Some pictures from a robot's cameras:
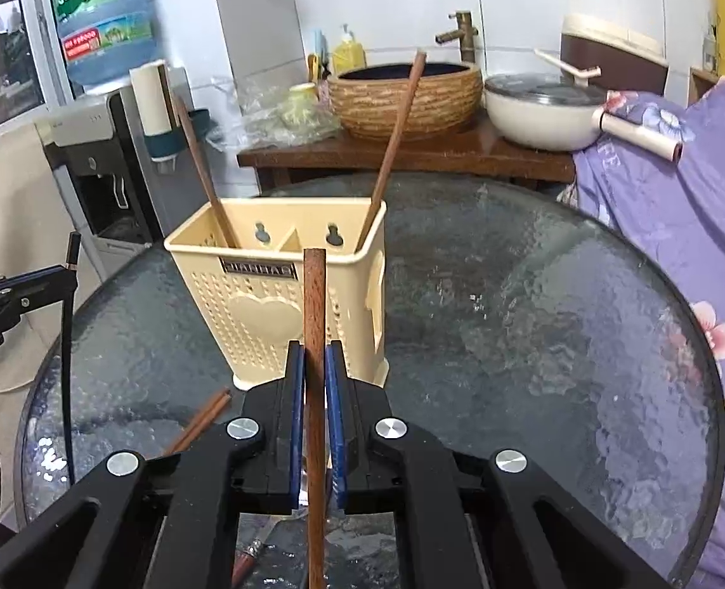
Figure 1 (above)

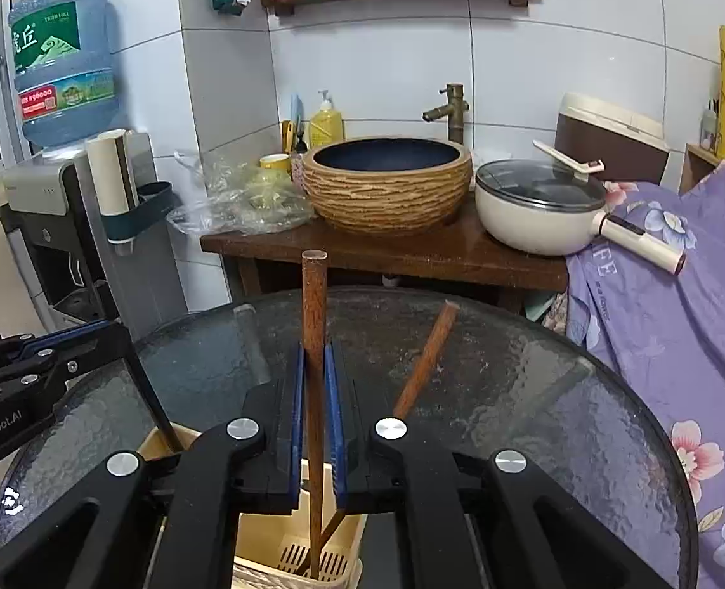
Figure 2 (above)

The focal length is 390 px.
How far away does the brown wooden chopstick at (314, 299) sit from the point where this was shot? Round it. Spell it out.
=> twelve centimetres
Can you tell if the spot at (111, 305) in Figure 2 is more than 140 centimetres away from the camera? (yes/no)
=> no
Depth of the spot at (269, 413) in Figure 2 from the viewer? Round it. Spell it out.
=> nine centimetres
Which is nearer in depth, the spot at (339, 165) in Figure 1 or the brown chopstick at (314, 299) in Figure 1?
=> the brown chopstick at (314, 299) in Figure 1
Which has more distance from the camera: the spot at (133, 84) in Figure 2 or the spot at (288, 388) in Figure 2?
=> the spot at (133, 84) in Figure 2
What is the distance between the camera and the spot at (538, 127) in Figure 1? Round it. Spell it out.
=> sixty-six centimetres
